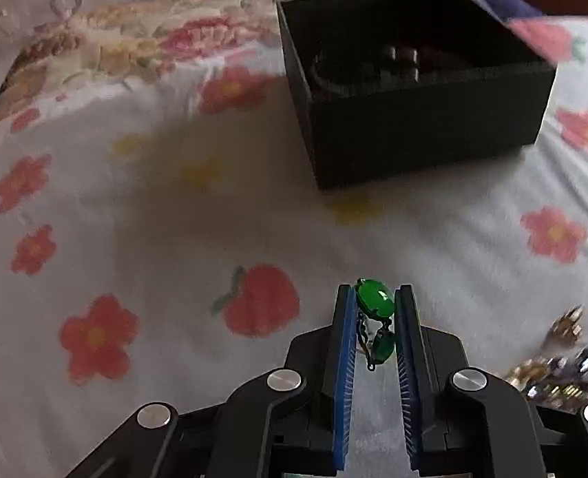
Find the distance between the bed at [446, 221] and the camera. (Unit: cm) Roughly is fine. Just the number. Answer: 19
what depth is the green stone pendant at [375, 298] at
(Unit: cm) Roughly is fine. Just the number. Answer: 12
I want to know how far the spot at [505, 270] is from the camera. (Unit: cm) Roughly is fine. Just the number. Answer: 17
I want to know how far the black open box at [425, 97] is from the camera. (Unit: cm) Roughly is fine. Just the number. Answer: 17
